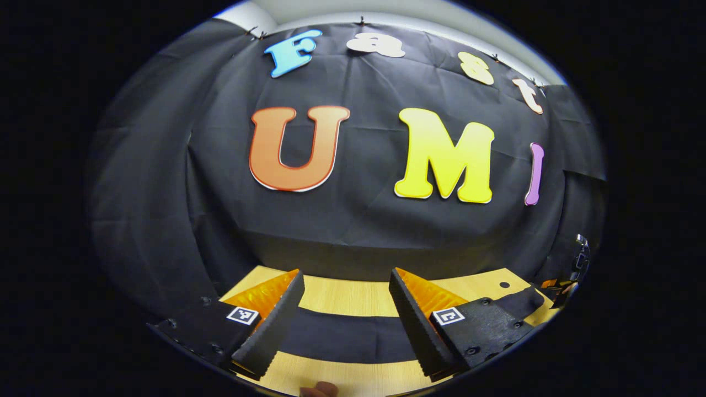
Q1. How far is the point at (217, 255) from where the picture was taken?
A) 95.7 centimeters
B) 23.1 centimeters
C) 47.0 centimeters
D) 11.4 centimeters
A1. C)

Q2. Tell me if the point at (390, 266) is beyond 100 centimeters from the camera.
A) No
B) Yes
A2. A)

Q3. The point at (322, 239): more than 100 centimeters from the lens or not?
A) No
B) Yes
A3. A)

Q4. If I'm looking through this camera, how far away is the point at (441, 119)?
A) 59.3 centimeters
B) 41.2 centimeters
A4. B)

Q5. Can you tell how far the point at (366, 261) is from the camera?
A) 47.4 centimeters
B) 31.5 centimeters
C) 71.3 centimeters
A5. A)

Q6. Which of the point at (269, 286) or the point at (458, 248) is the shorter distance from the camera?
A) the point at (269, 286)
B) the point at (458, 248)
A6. A)

